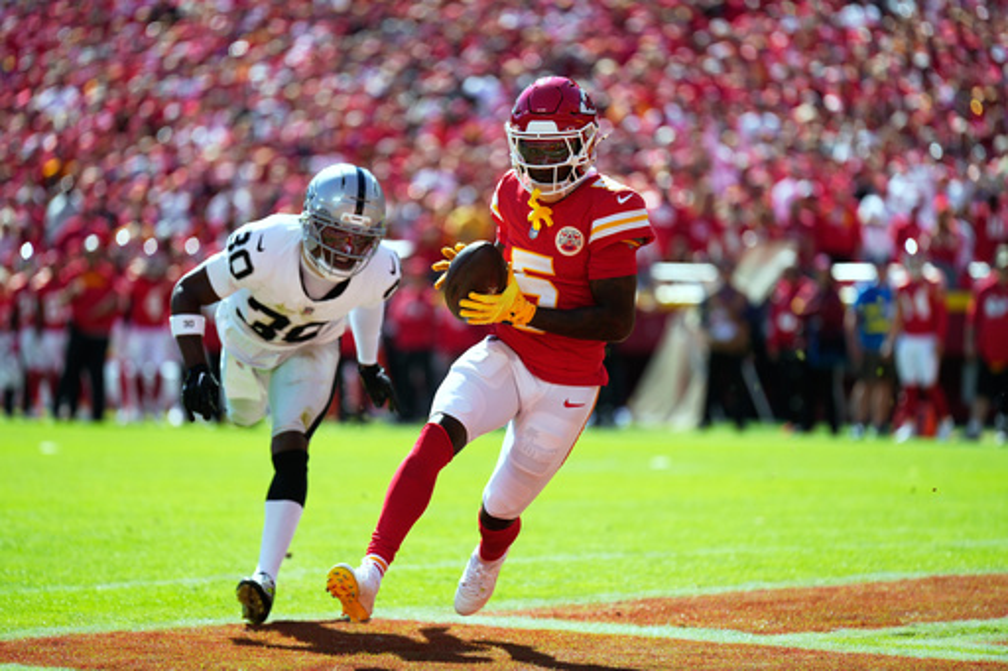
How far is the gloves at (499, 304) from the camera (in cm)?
1565.0
